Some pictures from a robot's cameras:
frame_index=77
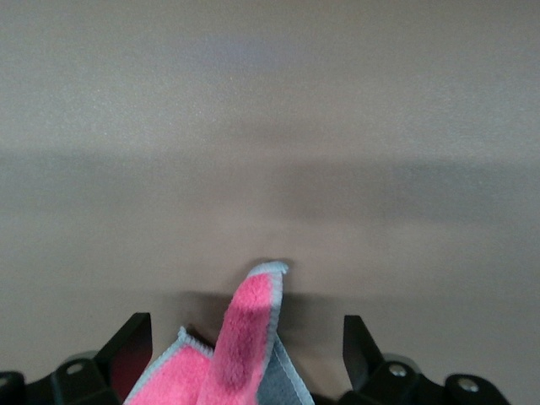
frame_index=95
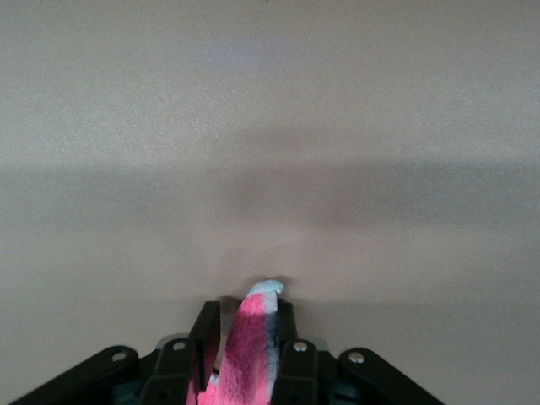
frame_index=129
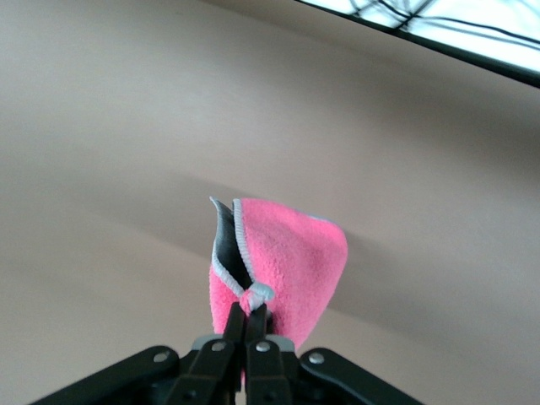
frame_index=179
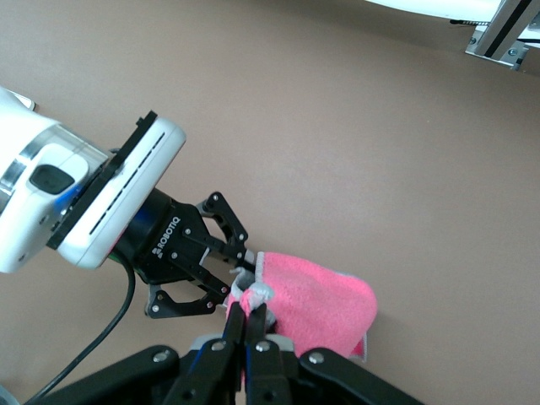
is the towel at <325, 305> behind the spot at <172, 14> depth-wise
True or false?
false
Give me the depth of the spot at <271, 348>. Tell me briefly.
About 117mm from the camera.
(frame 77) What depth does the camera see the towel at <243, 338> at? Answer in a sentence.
It's about 152mm away.
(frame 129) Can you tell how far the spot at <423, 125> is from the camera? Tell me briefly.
About 441mm from the camera.
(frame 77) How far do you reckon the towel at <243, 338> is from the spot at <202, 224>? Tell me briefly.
Around 59mm.
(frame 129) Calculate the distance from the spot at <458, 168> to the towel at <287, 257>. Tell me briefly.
Straight line: 360mm.
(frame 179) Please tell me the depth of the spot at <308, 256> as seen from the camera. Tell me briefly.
Somewhere near 521mm.
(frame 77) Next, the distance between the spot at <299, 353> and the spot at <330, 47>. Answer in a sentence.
It's about 157mm.
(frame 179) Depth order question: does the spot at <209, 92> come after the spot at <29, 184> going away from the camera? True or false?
true
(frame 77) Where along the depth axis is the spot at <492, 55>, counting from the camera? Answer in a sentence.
The depth is 149mm.
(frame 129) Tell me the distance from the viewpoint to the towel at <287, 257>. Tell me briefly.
Somewhere near 187mm.
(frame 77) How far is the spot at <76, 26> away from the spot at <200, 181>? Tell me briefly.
Best guess: 93mm.
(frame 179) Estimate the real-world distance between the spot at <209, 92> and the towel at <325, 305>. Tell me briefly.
About 486mm apart.
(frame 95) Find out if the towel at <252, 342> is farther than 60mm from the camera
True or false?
true
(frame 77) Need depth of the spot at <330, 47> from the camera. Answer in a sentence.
It's about 151mm away.
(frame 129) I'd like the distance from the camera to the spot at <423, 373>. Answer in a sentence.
That's 467mm.
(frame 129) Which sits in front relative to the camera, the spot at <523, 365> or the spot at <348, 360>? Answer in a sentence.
Pretty sure it's the spot at <348, 360>.
